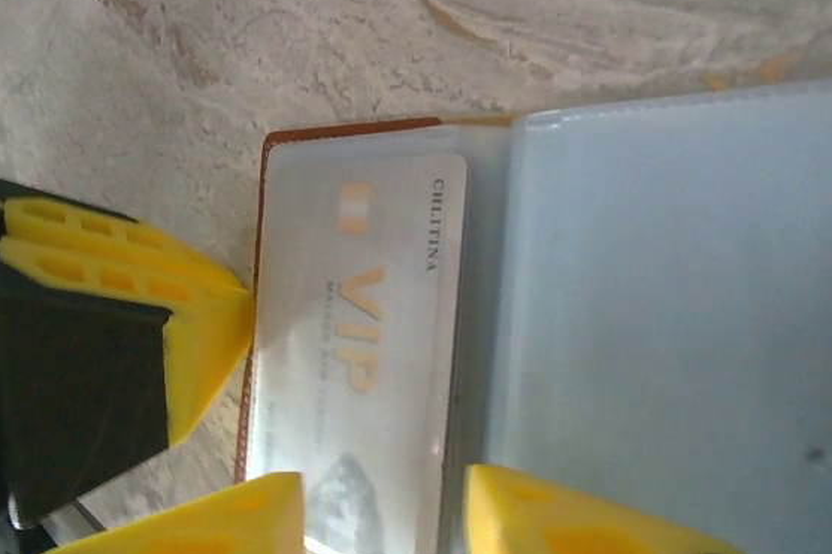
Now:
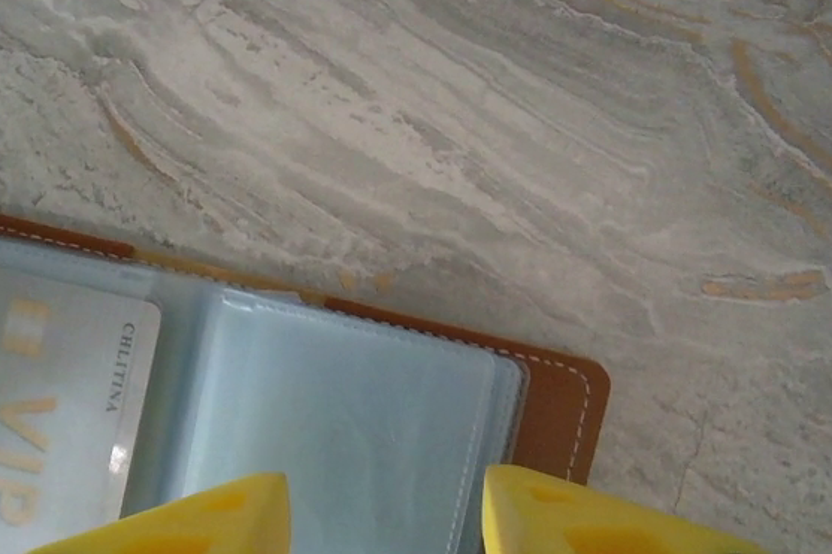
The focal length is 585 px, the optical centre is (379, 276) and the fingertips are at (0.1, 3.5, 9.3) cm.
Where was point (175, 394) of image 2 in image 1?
[498, 244]
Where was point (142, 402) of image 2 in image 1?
[459, 255]
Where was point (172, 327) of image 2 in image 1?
[481, 175]
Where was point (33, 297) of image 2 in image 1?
[356, 179]
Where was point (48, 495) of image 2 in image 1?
[386, 361]
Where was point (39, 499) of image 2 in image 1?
[379, 366]
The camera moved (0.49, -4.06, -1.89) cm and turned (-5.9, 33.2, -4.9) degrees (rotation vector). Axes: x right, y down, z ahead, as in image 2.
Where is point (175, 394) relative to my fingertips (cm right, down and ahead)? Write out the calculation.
Match in image 1: (498, 244)
Lens distortion: small
With the camera's turn undone = (498, 244) rotated by (5.9, -33.2, 4.9) degrees = (151, 173)
Shift in y = 173 − 394 = -221 px
Pixels from centre = 173 − 276 = -103 px
Depth = (focal length × move down − pixels from centre × move ahead) / shift = (585 × (-4.06) − (-103) × (-1.89)) / (-221) = (-2375.1 − 194.67) / (-221) = -2569.77 / (-221) = 11.6 cm
Right of the camera = (x − centre x) × depth / focal length = (175 − 379) × 11.6 / 585 = -4.0 cm
Down from the camera = (y − centre y) × depth / focal length = (394 − 276) × 11.6 / 585 = 2.3 cm
From the fingertips = (right, down, depth) − fingertips = (-4.0, 2.3, 11.6) − (0.1, 3.5, 9.3) = (-4.1, -1.2, 2.3) cm
If I closed now, would that point be between the fingertips? no
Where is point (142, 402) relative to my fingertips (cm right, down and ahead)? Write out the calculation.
Match in image 1: (459, 255)
Lens distortion: small
With the camera's turn undone = (459, 255) rotated by (5.9, -33.2, 4.9) degrees = (105, 179)
Shift in y = 179 − 402 = -223 px
Pixels from centre = 179 − 276 = -97 px
Depth = (focal length × move down − pixels from centre × move ahead) / shift = (585 × (-4.06) − (-97) × (-1.89)) / (-223) = (-2375.1 − 183.33) / (-223) = -2558.43 / (-223) = 11.5 cm
Right of the camera = (x − centre x) × depth / focal length = (142 − 379) × 11.5 / 585 = -4.7 cm
Down from the camera = (y − centre y) × depth / focal length = (402 − 276) × 11.5 / 585 = 2.5 cm
From the fingertips = (right, down, depth) − fingertips = (-4.7, 2.5, 11.5) − (0.1, 3.5, 9.3) = (-4.8, -1.0, 2.2) cm
If I closed now, would that point be between the fingertips? no
